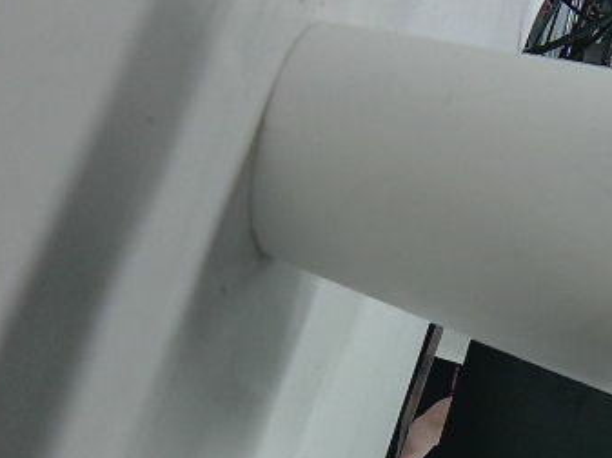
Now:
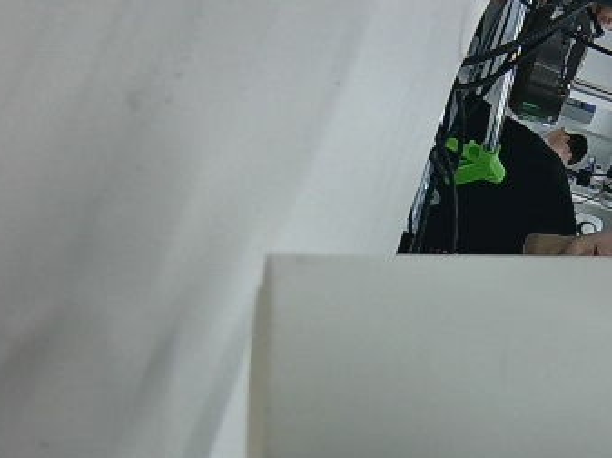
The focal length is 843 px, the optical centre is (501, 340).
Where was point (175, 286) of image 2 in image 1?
hidden
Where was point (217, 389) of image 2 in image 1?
[324, 304]
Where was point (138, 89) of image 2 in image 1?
out of view
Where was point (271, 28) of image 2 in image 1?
out of view
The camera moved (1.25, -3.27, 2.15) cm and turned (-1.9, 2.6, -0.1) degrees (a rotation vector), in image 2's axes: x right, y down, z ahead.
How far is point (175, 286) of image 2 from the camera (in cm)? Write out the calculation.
Same point in image 1: hidden, so can't triangulate
Depth: about 17.7 cm
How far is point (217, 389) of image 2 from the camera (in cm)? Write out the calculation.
Same point in image 1: (324, 304)
Lens distortion: small
Corrected for the turn = (324, 304) rotated by (1.9, -2.6, 0.1) degrees = (283, 275)
Disparity in y = 275 - 389 = -114 px
Pixels from centre = 275 - 340 = -65 px
Depth = (focal length * move down - pixels from centre * move ahead) / disparity = (843 * (-3.27) - (-65) * 2.15) / (-114) = (-2756.61 - (-139.75)) / (-114) = -2616.86 / (-114) = 23.0 cm
